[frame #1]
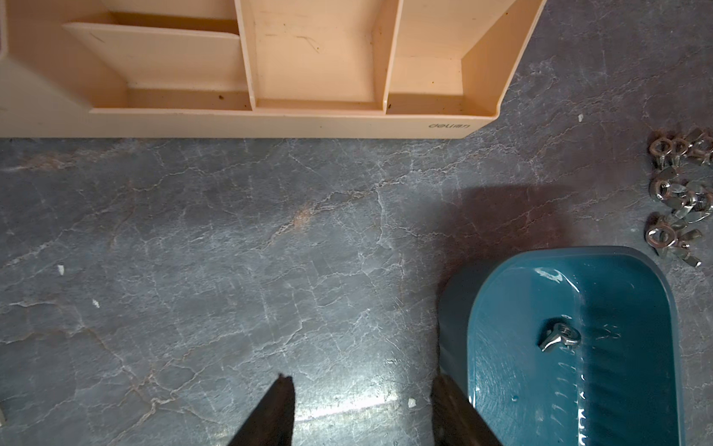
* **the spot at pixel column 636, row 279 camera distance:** 8.2 inches
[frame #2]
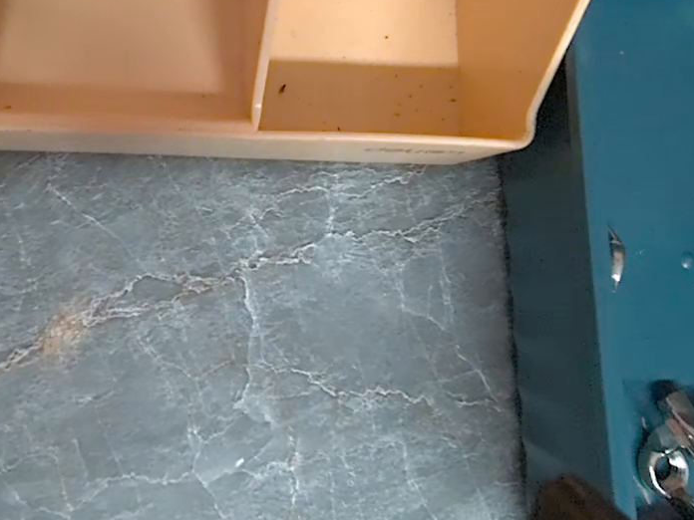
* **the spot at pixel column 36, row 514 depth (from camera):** 8.3 inches
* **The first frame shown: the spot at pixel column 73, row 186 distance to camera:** 7.6 inches
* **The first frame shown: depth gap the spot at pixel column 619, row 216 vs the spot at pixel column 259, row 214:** 2.4 inches
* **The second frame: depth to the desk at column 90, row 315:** 8.5 inches
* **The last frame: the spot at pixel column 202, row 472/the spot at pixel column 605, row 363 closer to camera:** the spot at pixel column 605, row 363
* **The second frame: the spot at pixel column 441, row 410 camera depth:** 9.9 inches
